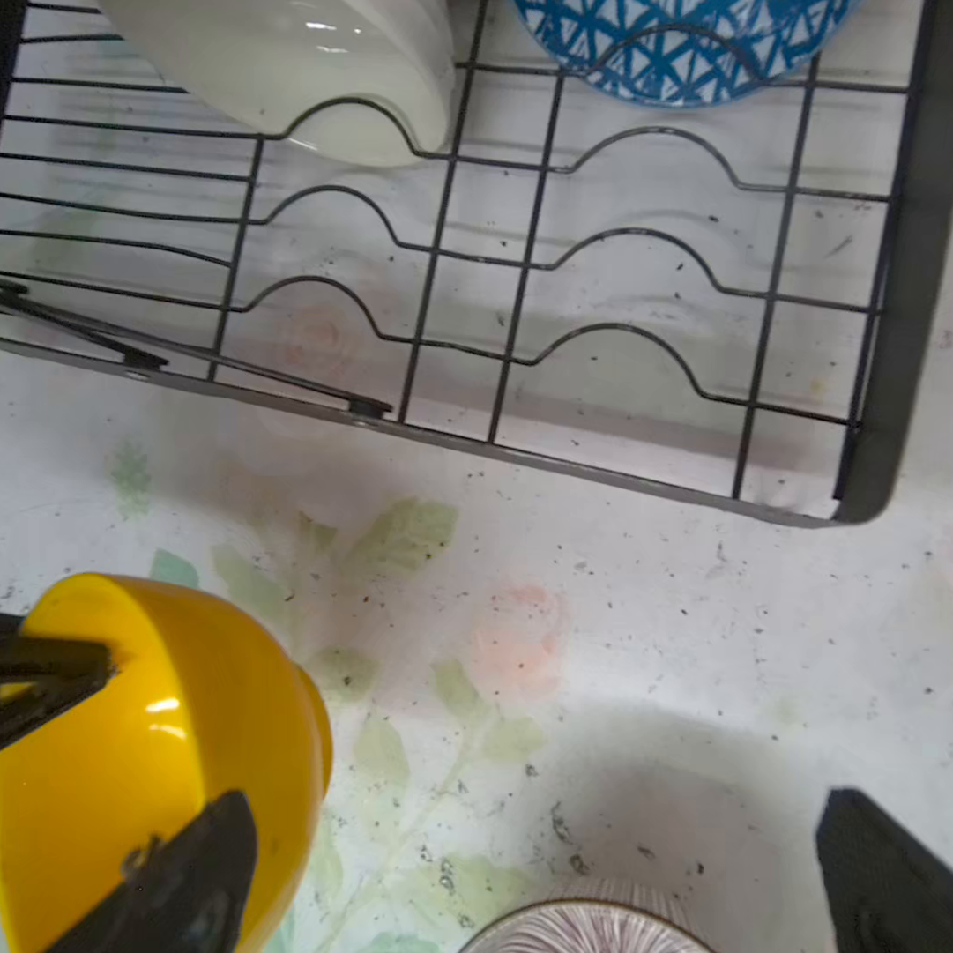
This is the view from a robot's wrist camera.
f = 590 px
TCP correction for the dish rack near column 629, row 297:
1.5 in to the right, 1.7 in up
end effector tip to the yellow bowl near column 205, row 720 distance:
3.4 in
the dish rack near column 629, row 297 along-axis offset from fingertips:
7.0 in
